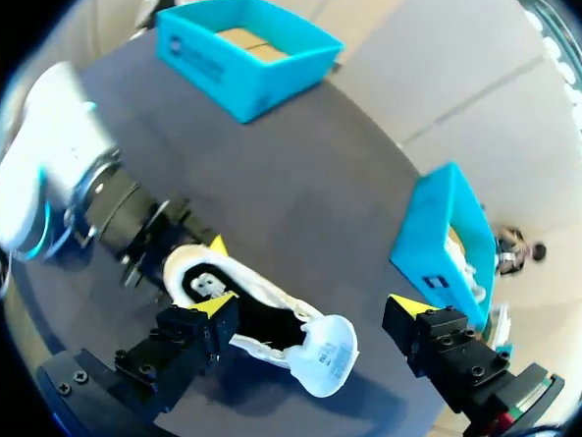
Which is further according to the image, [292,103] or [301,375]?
[292,103]

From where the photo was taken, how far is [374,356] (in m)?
0.334

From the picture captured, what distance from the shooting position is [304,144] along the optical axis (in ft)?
1.329

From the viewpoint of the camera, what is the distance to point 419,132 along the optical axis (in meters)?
1.334

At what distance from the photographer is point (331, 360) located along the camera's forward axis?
187 mm

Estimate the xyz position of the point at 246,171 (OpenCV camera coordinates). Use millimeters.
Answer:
(-76, -80, 343)

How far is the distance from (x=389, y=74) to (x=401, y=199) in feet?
4.067

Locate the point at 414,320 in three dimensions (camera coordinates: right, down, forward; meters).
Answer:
(0.052, 0.044, 0.069)

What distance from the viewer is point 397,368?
34.5cm

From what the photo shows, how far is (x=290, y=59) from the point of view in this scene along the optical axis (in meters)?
0.269

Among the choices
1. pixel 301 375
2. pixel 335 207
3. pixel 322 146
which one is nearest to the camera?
pixel 301 375

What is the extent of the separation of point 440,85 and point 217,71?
1.465m

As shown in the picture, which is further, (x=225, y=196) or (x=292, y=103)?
(x=292, y=103)

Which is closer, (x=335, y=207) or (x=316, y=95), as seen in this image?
(x=335, y=207)

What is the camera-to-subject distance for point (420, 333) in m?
0.064

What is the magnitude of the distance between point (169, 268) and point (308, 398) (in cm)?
32.5

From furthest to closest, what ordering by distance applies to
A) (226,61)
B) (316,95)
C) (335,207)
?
(316,95) → (335,207) → (226,61)

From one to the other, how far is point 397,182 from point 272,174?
342 millimetres

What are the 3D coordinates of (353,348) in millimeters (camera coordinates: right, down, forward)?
(63, 138, 181)

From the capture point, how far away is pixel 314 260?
13.61 inches

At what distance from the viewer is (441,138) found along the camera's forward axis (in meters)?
1.250

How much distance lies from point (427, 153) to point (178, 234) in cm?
187.6

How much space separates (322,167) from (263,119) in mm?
157
